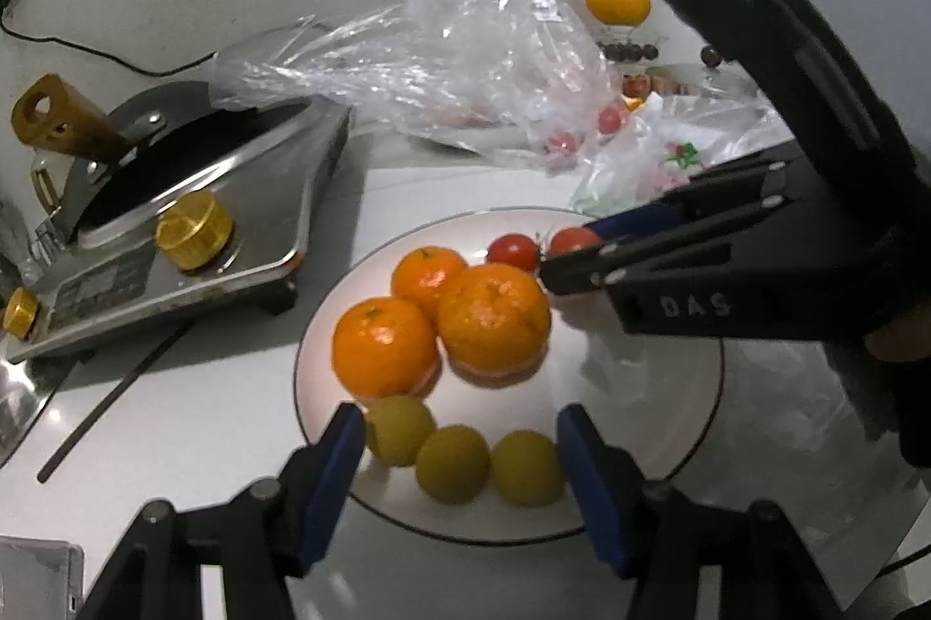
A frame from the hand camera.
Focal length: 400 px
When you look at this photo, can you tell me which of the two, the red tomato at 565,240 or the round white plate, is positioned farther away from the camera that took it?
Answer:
Given the red tomato at 565,240 and the round white plate, the farther one from the lens is the red tomato.
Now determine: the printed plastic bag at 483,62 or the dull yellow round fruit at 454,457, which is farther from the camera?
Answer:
Of the printed plastic bag at 483,62 and the dull yellow round fruit at 454,457, the more remote from the camera is the printed plastic bag.
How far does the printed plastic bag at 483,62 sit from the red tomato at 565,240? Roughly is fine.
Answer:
Taking depth into account, the red tomato at 565,240 and the printed plastic bag at 483,62 are 21 centimeters apart.
